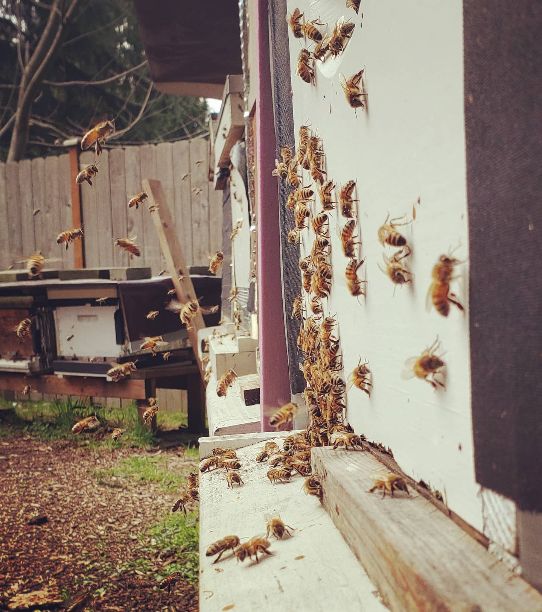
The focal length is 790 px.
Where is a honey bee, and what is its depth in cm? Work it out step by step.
Location: (443, 286)
Edges: (440, 314), (446, 255)
Size in pixels = √((446 − 440)² + (314 − 255)²) = 59 px
Actual size ≈ 1.3 cm
Depth = focal length × actual size ÷ size in pixels = 790 × 1.3 ÷ 59 = 17.4 cm
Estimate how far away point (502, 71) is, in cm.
16.7
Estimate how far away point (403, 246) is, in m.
0.184
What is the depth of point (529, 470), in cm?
16.7
